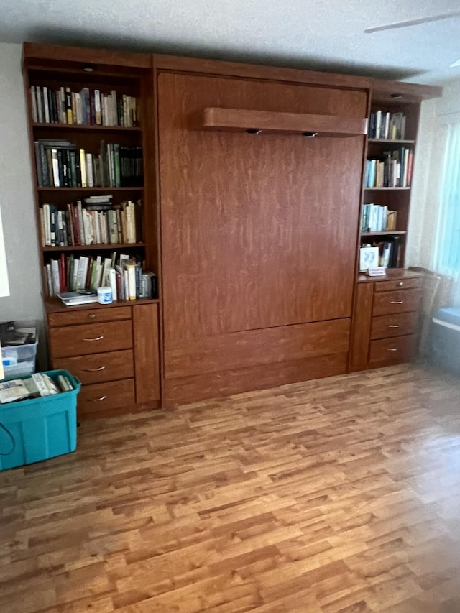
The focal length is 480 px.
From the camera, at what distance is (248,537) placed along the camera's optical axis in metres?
2.07

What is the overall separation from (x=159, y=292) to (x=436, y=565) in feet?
6.66

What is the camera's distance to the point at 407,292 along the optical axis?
383 centimetres

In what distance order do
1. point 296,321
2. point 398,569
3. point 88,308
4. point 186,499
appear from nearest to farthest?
point 398,569 < point 186,499 < point 88,308 < point 296,321

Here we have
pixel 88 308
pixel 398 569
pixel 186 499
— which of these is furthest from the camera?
pixel 88 308

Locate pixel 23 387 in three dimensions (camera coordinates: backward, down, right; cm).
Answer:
(-260, 44, -111)

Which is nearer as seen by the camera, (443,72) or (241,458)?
(241,458)

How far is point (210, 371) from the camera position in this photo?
3.30 m

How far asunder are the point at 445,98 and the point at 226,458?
3.34 metres

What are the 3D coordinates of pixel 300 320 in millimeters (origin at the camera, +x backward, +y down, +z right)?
(-3488, 98, 505)

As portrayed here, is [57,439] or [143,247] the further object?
[143,247]

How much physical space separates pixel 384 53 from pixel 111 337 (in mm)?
2473

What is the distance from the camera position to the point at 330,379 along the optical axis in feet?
12.1

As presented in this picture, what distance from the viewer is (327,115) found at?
3.13 metres

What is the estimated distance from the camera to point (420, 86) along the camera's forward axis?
138 inches

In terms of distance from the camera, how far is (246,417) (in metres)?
3.11

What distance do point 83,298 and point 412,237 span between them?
9.68 feet

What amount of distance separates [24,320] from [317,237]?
6.80ft

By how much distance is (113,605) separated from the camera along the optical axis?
173cm

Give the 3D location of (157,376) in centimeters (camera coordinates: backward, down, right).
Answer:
(-316, 46, -47)

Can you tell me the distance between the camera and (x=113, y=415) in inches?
122

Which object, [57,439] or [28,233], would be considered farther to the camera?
[28,233]

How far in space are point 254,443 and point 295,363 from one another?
36.7 inches
